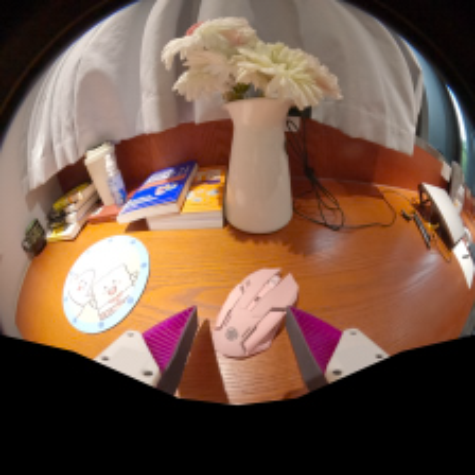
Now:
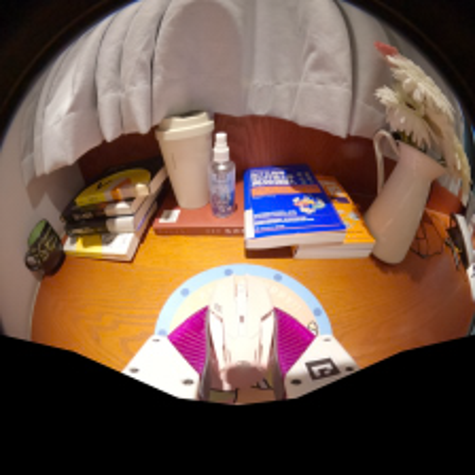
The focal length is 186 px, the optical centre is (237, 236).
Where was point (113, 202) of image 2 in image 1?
[69, 204]
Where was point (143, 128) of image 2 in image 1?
[71, 161]
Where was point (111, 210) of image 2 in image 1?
[67, 210]
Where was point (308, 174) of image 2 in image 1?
[188, 167]
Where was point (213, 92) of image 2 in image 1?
[110, 128]
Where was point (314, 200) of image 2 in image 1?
[172, 185]
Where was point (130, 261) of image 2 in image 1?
[73, 240]
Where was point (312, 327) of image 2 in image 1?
[134, 275]
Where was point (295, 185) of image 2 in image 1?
[170, 177]
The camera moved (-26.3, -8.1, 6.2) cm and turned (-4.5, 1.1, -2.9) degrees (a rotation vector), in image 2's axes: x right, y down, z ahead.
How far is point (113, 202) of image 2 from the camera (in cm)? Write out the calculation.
Same point in image 1: (69, 204)
Lens distortion: too large to triangulate
Estimated depth ~ 26.2 cm
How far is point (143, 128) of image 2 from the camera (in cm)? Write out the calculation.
Same point in image 1: (71, 161)
Lens distortion: too large to triangulate
Estimated depth ~ 17.6 cm
